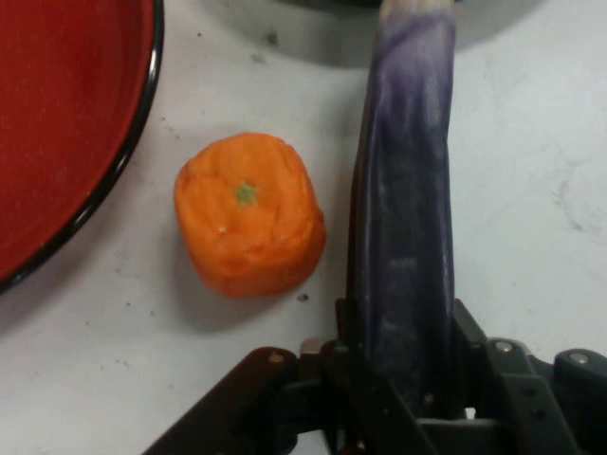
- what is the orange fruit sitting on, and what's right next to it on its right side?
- the orange fruit is on a white surface, with a long purple eggplant just to its right.
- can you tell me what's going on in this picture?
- a black gripper is reaching in from the bottom, with a long dark purple eggplant between its fingers. a squat orange fruit sits to the left on a scuffed white surface, and part of a red dish with a black rim shows at the left edge. something dark is also partly visible at the top.
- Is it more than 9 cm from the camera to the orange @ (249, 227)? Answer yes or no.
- Yes.
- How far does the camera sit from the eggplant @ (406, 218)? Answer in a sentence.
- The eggplant @ (406, 218) sits about 17.7 cm away.
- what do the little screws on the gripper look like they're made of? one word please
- metal
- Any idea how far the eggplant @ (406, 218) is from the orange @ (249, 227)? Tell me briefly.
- approx 5.4 cm
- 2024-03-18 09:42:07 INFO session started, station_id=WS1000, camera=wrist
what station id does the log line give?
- the station id in the log is WS1000.
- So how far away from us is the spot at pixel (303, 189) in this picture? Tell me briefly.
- Approximately 20.4 cm.
